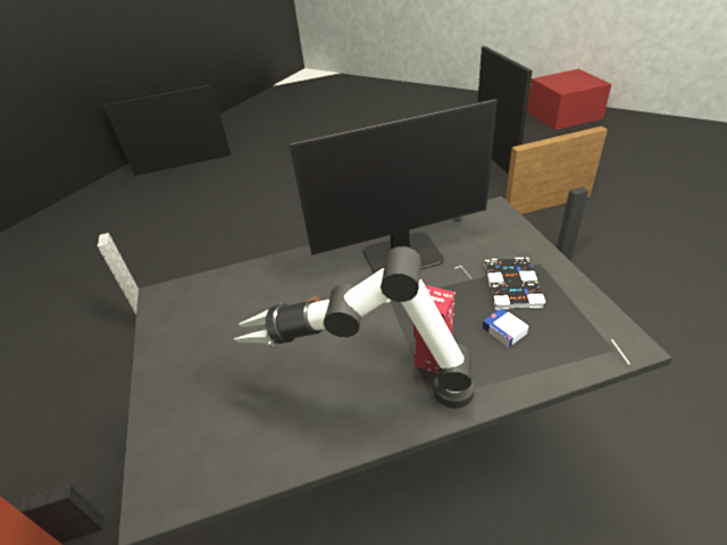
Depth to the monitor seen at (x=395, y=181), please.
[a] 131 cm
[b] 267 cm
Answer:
[a] 131 cm
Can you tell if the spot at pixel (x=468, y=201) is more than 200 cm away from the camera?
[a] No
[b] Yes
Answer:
[a] No
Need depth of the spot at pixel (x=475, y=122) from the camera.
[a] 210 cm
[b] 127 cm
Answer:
[b] 127 cm
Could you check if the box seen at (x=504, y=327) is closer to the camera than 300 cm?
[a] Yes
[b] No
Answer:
[a] Yes
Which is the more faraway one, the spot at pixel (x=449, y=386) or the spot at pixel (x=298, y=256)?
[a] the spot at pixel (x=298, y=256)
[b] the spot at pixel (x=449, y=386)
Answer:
[a] the spot at pixel (x=298, y=256)
